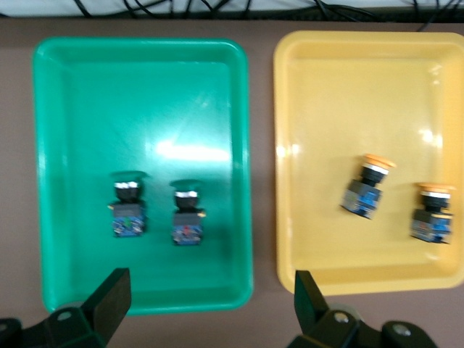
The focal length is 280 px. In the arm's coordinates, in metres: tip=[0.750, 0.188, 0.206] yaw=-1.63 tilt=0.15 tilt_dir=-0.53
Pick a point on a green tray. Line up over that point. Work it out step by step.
Green tray: pixel (156, 106)
Going straight down, the gripper lands at: (213, 222)
Gap right in the picture ≈ -0.072 m
Gap up in the picture ≈ 0.151 m
Picture right, in the arm's axes = (cos(yaw), sin(yaw)) = (cos(-1.63), sin(-1.63)) = (-0.059, -0.998)
Picture up, in the arm's axes = (-sin(yaw), cos(yaw)) = (0.998, -0.059)
Move = gap right · picture right + gap up · picture up = -0.072 · (-0.059, -0.998) + 0.151 · (0.998, -0.059) = (0.155, 0.063) m
New position = tip + move = (0.750, 0.188) + (0.155, 0.063) = (0.905, 0.251) m
Length of the move = √(0.155² + 0.063²) = 0.167 m
Lined up before the move (within 0.02 m)? 0.167 ≥ 0.02, so no
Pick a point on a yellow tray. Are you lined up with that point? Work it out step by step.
Yellow tray: pixel (358, 93)
Going straight down, the gripper lands at: (213, 222)
Gap right in the picture ≈ 0.197 m
Gap up in the picture ≈ 0.172 m
Picture right, in the arm's axes = (cos(yaw), sin(yaw)) = (cos(-1.63), sin(-1.63)) = (-0.059, -0.998)
Picture up, in the arm's axes = (-sin(yaw), cos(yaw)) = (0.998, -0.059)
Move = gap right · picture right + gap up · picture up = 0.197 · (-0.059, -0.998) + 0.172 · (0.998, -0.059) = (0.160, -0.207) m
New position = tip + move = (0.750, 0.188) + (0.160, -0.207) = (0.910, -0.019) m
Length of the move = √(0.160² + (-0.207)²) = 0.262 m
Lined up (within 0.02 m)? 0.262 ≥ 0.02, so no
